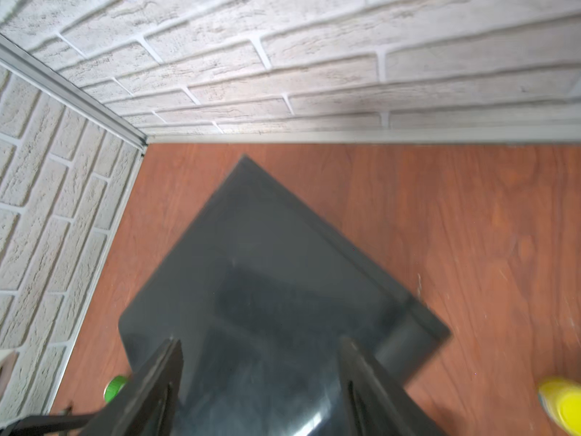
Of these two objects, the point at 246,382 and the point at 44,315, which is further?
the point at 44,315

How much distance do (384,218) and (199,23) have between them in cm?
31.9

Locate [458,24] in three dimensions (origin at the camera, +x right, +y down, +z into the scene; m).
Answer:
(0.142, -0.156, 0.228)

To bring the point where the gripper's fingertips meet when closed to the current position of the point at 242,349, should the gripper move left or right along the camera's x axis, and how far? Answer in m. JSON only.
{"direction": "left", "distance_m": 0.022}

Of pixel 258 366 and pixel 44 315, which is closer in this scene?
pixel 258 366

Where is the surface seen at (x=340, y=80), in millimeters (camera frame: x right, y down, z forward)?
(60, -161, 314)

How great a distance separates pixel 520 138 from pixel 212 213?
0.35 meters

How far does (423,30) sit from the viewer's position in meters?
0.24

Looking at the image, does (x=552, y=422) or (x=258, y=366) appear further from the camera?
(x=552, y=422)

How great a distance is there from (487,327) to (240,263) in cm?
25.9

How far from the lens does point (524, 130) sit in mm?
309

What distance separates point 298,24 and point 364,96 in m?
0.12

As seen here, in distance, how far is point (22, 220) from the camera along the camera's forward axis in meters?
0.43

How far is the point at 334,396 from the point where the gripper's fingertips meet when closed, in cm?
6.4

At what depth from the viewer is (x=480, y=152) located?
0.32 meters

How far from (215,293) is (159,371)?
110 millimetres

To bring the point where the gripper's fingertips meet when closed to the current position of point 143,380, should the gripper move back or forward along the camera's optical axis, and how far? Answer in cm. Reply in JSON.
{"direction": "back", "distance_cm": 2.8}

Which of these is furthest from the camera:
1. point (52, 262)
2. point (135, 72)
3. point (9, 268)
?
point (52, 262)

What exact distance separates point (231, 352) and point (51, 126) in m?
0.60

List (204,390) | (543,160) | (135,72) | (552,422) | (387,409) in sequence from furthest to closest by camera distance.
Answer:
(135,72) → (543,160) → (552,422) → (204,390) → (387,409)

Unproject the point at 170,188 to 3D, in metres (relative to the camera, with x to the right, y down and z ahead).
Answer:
(-0.264, -0.060, 0.506)

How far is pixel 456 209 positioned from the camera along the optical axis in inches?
12.12

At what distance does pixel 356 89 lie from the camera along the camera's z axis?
32.3cm

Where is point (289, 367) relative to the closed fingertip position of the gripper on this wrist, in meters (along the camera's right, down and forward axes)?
(0.009, 0.032, 0.051)

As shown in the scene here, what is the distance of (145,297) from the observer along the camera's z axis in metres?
0.21

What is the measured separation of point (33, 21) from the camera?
0.33 m

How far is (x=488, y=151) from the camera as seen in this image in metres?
0.31
